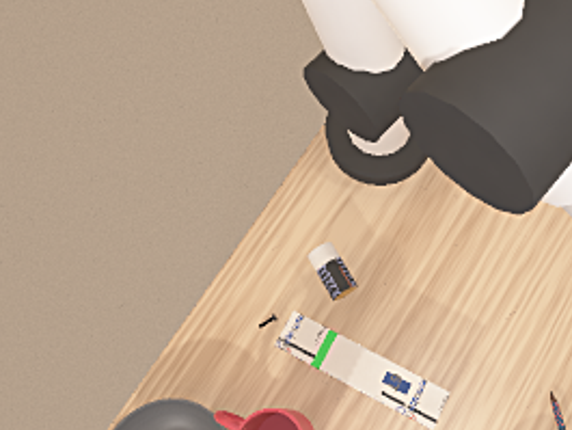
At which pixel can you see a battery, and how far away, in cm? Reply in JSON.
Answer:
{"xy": [333, 271], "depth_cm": 77.1}

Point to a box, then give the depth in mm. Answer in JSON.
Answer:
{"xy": [363, 370], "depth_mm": 727}

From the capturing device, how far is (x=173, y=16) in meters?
1.72

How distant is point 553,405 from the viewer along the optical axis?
2.337 feet

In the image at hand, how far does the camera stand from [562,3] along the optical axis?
1.141 ft

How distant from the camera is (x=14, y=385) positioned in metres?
1.51

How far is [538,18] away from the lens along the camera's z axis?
347 mm
